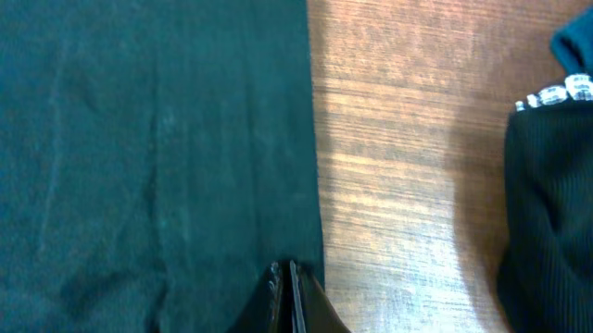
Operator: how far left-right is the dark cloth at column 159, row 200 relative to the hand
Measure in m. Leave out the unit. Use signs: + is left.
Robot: +0.046
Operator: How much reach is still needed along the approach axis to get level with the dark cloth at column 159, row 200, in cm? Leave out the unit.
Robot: 1.7
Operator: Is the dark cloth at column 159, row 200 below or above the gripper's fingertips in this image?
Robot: above
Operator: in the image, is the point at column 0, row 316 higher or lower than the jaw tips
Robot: lower
